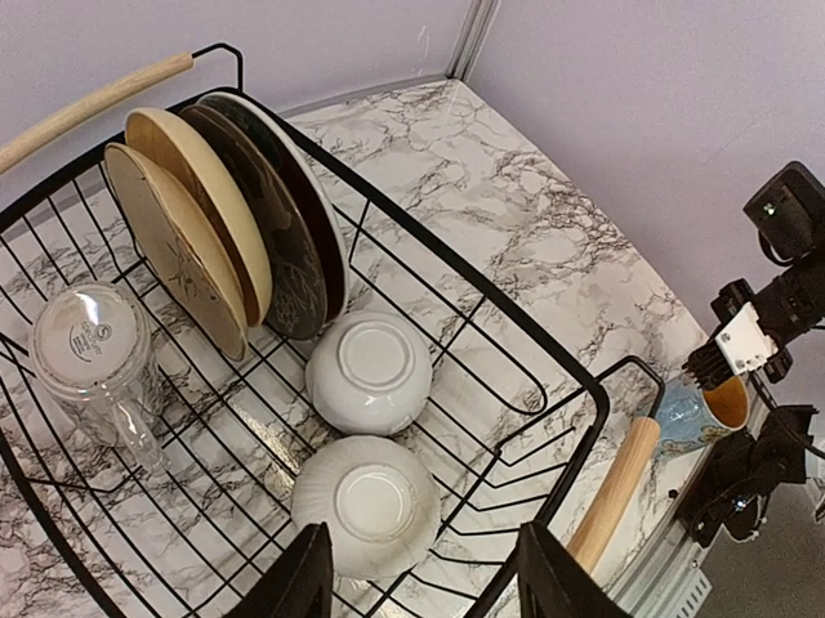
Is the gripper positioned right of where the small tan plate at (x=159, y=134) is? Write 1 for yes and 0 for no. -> 1
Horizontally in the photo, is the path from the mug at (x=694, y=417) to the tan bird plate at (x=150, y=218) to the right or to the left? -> Left
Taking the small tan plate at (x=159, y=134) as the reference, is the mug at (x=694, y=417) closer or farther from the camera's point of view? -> Farther
